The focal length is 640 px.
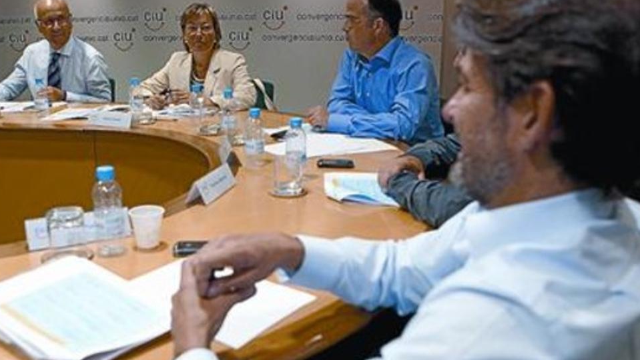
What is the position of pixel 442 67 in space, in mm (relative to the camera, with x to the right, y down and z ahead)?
(939, -865, 4843)

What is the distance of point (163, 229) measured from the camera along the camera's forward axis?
162 centimetres

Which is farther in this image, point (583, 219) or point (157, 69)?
point (157, 69)

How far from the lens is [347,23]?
303 cm

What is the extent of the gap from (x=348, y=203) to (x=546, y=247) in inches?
44.0

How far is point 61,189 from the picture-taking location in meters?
3.22

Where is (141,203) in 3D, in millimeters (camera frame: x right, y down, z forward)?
(-886, 117, 3167)

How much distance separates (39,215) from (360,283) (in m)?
2.52

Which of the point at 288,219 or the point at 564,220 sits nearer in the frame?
the point at 564,220

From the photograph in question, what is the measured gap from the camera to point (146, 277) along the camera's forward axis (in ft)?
4.33

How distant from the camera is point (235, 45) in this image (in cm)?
511

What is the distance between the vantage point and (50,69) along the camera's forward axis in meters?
4.01

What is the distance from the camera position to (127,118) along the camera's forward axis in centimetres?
306

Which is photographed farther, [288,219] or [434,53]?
[434,53]

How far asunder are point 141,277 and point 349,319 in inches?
17.6

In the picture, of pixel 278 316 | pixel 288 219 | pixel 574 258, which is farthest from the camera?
pixel 288 219

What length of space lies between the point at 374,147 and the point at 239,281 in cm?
150

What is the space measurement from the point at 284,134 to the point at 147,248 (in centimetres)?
132

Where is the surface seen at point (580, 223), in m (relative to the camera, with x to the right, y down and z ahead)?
(0.30, 0.05, 0.73)

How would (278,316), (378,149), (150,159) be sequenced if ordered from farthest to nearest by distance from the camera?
(150,159)
(378,149)
(278,316)

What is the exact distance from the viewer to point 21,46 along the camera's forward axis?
5.49 metres

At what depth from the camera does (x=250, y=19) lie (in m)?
5.02

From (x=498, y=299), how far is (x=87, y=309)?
2.55 feet
